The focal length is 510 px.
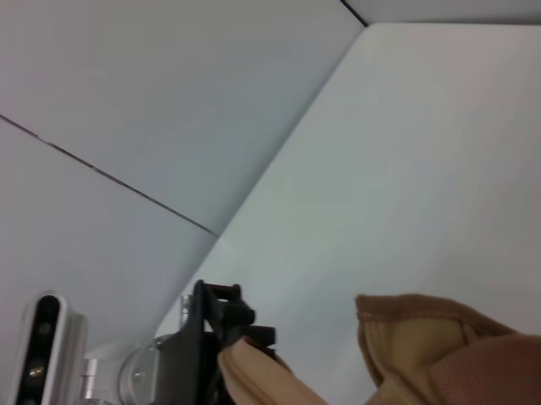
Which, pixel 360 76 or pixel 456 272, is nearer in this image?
pixel 456 272

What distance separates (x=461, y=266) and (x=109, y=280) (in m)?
0.514

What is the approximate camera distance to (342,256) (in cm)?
56.9

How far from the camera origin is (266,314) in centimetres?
62.1

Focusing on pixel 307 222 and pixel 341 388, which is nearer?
pixel 341 388

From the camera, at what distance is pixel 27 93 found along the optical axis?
2.081 ft

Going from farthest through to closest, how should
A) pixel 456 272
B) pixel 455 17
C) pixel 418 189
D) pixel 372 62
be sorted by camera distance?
pixel 372 62 > pixel 455 17 > pixel 418 189 > pixel 456 272

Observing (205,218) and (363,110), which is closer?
(363,110)

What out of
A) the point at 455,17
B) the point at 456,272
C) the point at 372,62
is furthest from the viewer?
the point at 372,62

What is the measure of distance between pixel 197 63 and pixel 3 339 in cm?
46.6

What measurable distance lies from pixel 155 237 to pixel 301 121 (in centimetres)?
28.3

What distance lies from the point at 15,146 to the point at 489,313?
1.876 feet

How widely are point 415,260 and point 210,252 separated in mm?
383

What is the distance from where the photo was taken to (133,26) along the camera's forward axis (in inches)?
26.06

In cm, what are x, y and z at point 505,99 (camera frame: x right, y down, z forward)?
(22.4, -10.2, 50.5)

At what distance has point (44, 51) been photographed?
627 mm

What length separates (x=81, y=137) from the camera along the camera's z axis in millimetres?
679

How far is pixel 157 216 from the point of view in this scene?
761 millimetres

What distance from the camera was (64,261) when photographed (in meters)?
0.719

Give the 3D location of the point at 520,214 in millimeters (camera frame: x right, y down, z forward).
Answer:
(204, 9, 431)

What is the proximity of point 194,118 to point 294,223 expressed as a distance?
216 millimetres

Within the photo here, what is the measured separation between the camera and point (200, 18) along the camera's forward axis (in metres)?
0.694

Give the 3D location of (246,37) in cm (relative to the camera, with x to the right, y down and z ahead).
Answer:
(-4.2, -23.6, 73.0)
